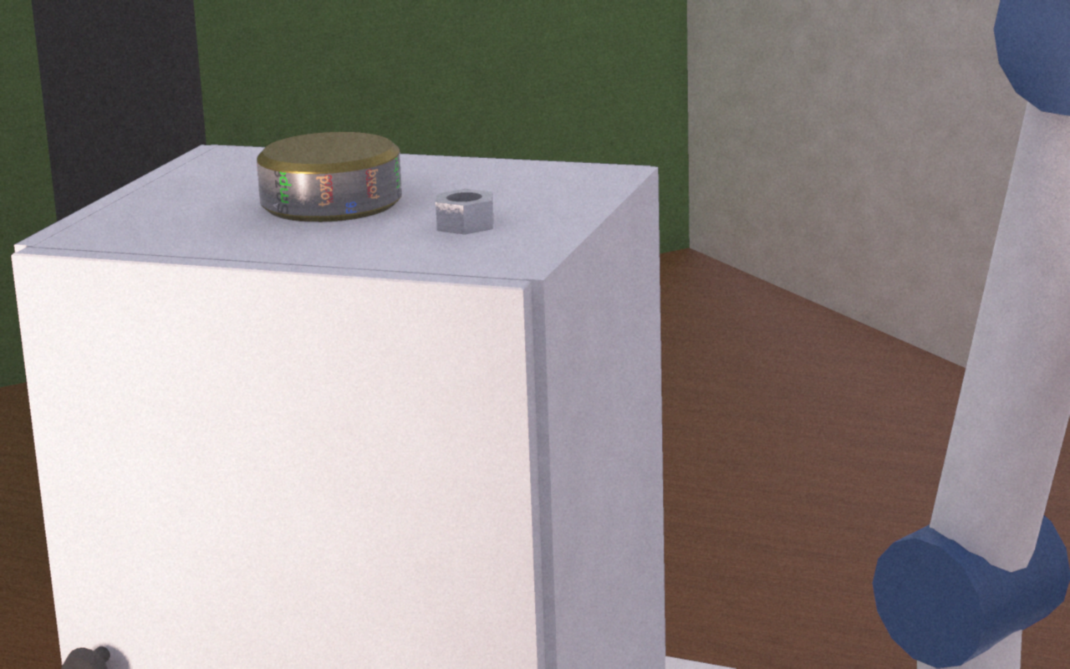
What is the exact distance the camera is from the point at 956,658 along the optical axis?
1.400 metres

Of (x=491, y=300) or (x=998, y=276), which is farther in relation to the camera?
(x=998, y=276)

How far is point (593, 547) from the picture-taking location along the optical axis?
3.958 ft

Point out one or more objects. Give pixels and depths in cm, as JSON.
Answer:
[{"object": "can", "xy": [329, 176], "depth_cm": 118.4}]

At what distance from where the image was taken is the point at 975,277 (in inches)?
180.91

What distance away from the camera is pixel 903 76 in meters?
4.686

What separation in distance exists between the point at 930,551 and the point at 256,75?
369.3 cm

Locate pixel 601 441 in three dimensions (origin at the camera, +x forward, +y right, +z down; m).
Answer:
(1.207, 0.039, 0.063)

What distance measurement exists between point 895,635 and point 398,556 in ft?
1.471

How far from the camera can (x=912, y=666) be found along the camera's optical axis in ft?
11.098

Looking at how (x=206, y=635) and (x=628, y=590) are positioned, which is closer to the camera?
(x=206, y=635)

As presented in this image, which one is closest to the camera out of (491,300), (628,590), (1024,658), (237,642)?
(491,300)

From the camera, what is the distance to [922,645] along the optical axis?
4.659 ft

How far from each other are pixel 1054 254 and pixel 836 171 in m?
3.737

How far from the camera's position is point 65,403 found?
3.873 feet

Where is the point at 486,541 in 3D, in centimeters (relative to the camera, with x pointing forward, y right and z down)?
(112.3, -2.7, 11.3)

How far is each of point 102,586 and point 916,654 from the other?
567mm

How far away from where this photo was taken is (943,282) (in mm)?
4700
